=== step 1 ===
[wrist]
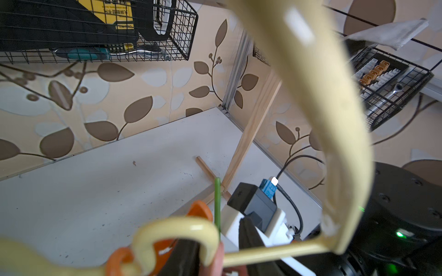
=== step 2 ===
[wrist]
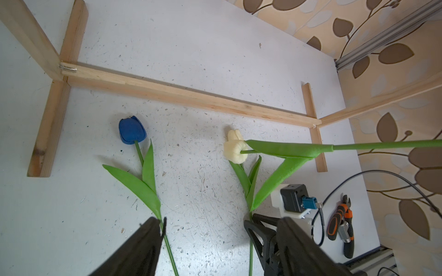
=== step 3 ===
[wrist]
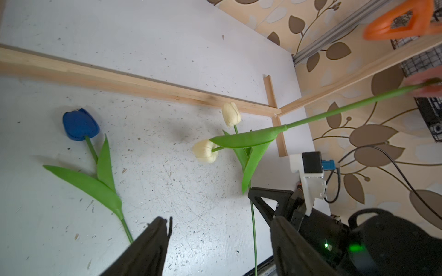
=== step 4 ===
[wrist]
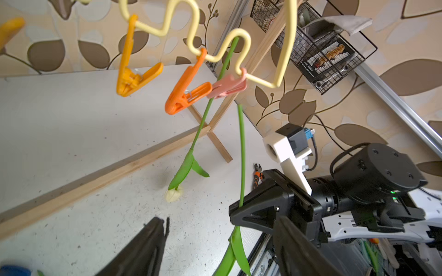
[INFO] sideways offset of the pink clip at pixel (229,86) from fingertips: right 10 mm
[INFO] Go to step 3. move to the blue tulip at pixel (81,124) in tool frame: left 194 mm, then up 8 mm, then forward 136 mm
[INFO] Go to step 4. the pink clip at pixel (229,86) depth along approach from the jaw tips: 114 mm
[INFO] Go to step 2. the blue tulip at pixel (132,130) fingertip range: 211 mm
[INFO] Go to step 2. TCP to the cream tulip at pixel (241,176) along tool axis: 198 mm
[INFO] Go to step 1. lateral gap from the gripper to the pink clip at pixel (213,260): left 3 mm
